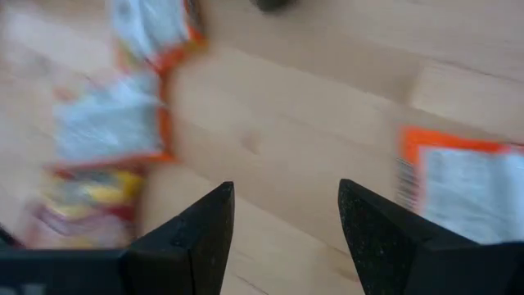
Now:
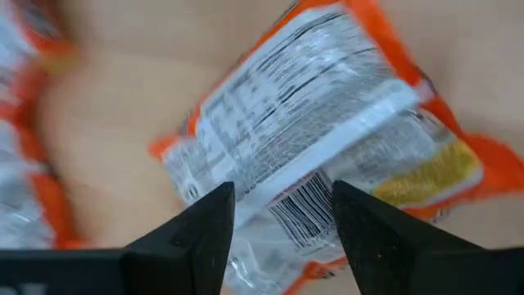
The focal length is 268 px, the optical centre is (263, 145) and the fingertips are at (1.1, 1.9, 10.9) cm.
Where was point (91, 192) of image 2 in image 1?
[195, 128]
